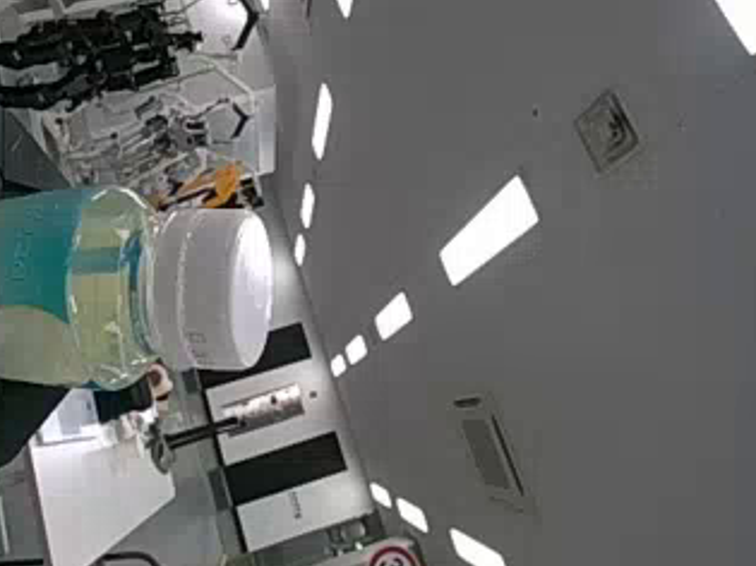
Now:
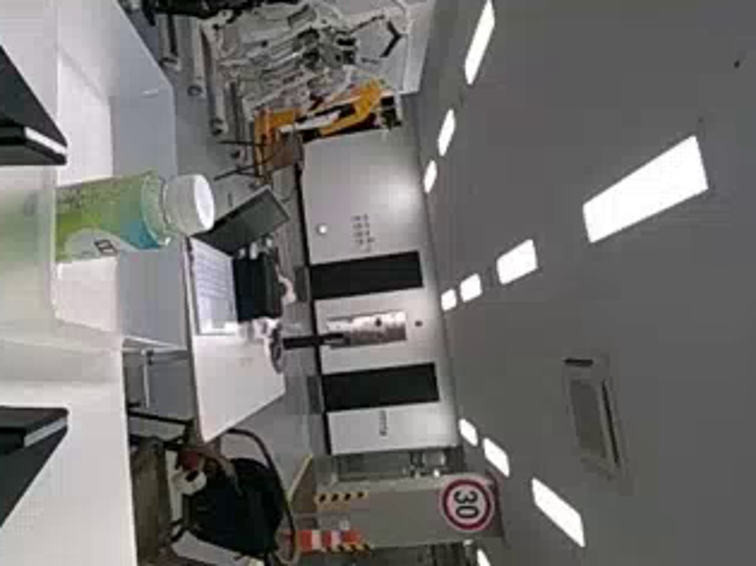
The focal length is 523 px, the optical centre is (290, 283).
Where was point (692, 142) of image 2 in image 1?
[517, 181]
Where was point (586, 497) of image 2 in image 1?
[503, 535]
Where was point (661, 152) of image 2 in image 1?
[494, 193]
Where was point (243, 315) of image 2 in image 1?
[105, 413]
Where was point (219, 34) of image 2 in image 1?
[64, 129]
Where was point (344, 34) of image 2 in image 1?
[192, 119]
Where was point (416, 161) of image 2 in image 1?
[285, 238]
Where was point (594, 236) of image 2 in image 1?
[454, 279]
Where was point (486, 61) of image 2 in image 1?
[331, 137]
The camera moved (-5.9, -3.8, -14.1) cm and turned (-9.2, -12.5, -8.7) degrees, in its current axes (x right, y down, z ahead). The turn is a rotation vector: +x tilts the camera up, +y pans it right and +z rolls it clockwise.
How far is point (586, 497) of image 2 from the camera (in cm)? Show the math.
Same point in image 1: (503, 535)
Lens distortion: small
Without the rotation = (503, 535) rotated by (9.2, 12.5, 8.7) degrees = (591, 498)
Disparity in x = 591 - 586 = 5 px, too small to triangulate
Depth by eye: about 387.5 cm
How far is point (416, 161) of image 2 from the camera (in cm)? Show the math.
Same point in image 1: (285, 238)
Lens distortion: small
Without the rotation = (285, 238) rotated by (9.2, 12.5, 8.7) degrees = (416, 158)
Disparity in y = 158 - 161 = -3 px, too small to triangulate
Depth by eye: about 687.1 cm
